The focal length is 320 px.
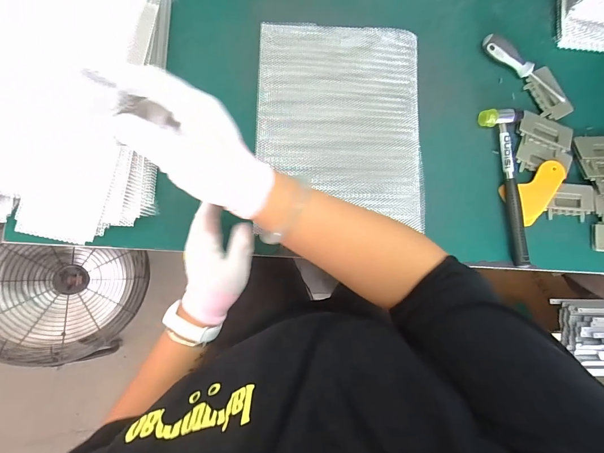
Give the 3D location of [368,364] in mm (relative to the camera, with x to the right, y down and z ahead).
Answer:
(54, 113, 259)

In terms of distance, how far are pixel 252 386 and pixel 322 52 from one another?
46.9cm

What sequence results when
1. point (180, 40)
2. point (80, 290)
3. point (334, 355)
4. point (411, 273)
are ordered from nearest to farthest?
point (334, 355)
point (411, 273)
point (180, 40)
point (80, 290)

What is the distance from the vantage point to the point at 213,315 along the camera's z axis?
1.234 feet

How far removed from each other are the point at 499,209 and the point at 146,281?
1.00m

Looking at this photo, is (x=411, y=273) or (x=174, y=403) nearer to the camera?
(x=174, y=403)

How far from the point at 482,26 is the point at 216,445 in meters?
0.67

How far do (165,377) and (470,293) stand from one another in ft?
1.12

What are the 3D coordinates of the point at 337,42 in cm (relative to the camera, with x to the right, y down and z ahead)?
(5.5, -28.4, 48.7)

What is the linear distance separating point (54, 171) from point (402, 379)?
1.791 ft

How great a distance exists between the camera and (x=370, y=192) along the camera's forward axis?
486mm

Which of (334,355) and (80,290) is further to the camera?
(80,290)

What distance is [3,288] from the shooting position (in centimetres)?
77.2

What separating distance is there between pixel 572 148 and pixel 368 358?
50.0 centimetres

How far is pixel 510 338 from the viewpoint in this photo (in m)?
0.24

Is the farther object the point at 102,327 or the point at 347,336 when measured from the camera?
the point at 102,327

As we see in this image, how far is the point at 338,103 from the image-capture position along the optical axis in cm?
49.8

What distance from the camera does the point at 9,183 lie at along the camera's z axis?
436 mm

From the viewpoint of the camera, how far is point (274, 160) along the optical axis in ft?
1.56

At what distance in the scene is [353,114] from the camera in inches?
19.70

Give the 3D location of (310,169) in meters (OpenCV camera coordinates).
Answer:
(0.013, -0.088, 0.485)

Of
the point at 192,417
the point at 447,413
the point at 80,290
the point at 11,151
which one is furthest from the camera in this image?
the point at 80,290

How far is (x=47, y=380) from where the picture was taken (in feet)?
4.06
